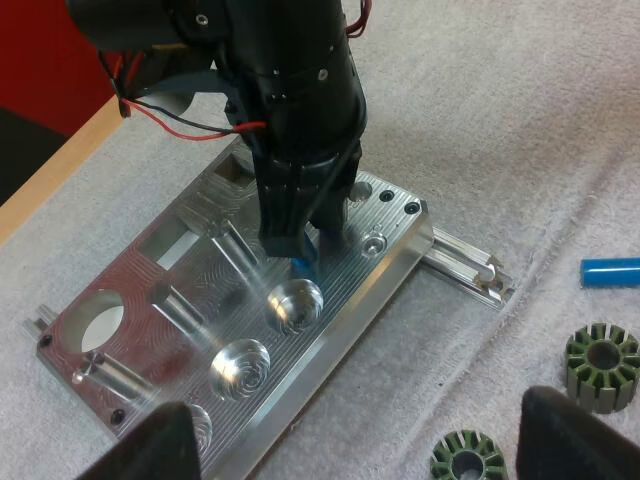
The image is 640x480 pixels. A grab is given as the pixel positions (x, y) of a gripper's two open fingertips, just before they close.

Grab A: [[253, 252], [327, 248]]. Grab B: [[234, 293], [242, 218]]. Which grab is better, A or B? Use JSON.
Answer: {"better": "B", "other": "finger_hits_object"}

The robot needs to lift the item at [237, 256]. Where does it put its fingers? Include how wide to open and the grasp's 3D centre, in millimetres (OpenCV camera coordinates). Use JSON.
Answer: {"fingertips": [[215, 271], [261, 237]], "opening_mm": 39, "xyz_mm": [-64, 2, 416]}

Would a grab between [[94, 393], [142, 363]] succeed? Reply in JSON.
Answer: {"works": true}

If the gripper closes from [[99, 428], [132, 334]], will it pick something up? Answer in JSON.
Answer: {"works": true}

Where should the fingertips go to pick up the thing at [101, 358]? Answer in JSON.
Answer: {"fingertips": [[99, 406], [139, 353]]}

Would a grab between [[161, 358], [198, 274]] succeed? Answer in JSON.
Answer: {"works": true}

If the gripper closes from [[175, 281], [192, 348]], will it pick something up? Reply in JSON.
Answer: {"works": true}

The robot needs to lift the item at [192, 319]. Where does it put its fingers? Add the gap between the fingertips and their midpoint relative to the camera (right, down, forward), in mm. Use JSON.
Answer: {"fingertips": [[159, 336], [203, 293]], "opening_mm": 39, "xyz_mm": [-99, 42, 400]}

